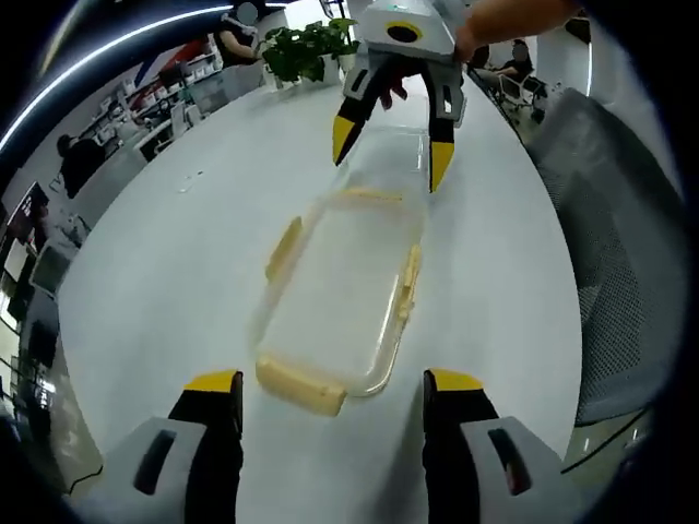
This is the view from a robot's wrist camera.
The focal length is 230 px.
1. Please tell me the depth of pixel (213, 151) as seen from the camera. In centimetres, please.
~44 centimetres
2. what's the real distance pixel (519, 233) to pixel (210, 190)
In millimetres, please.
~427 millimetres
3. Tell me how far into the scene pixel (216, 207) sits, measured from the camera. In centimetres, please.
~28 centimetres
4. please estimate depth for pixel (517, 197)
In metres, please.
~0.21 metres
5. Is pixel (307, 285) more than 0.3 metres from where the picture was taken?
Nope
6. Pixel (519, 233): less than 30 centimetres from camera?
Yep
